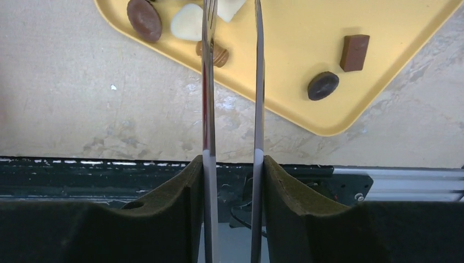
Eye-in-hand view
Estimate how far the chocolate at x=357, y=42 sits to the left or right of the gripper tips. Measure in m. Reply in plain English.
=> 0.124 m to the right to line up with the chocolate at x=357, y=42.
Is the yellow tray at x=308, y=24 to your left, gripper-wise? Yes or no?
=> no
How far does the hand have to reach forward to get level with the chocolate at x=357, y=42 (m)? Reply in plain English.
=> Approx. 0.142 m.
